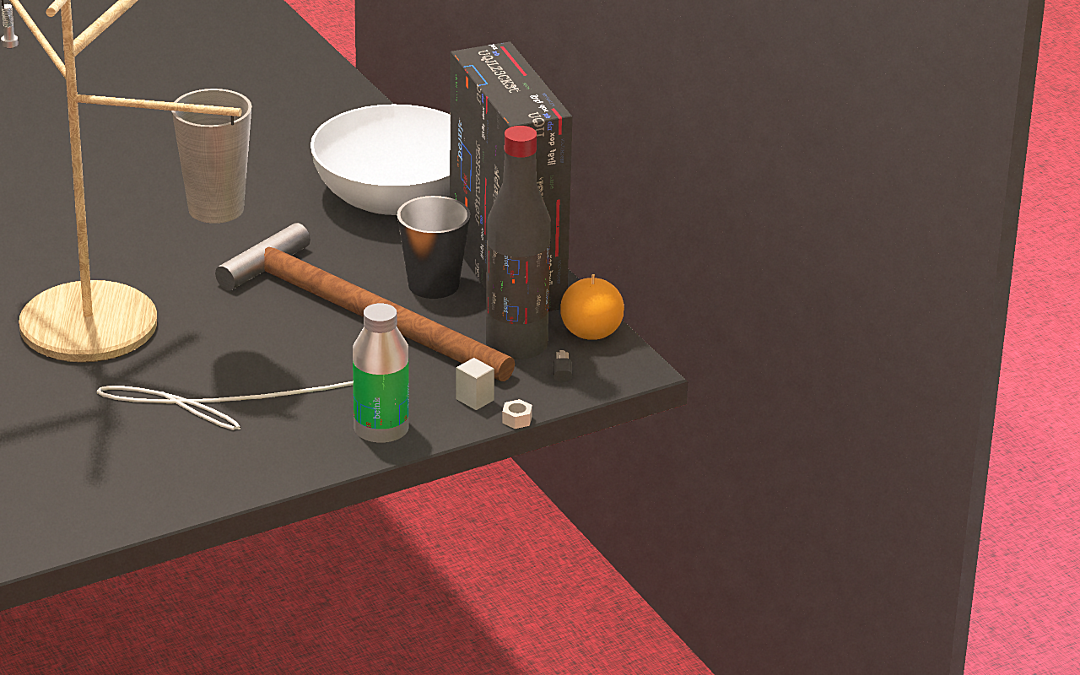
Prompt: Tell me which of the hammer at pixel (351,297) and the spot at (647,30) sits nearer to the lens.
Response: The hammer at pixel (351,297).

Prompt: How far into the scene is the cup at pixel (213,154), counting from the camera?
Response: 9 feet.

Prompt: how far apart the spot at (647,30) and the cup at pixel (213,154)
Response: 3 feet.

Prompt: what is distance of the spot at (27,364) to the camera
Response: 10 feet.

Prompt: How far off is the spot at (398,190) from whoever took this picture?
Response: 10 feet.

Prompt: Which is farther out, the spot at (387,423) or the spot at (413,154)?
Response: The spot at (413,154).

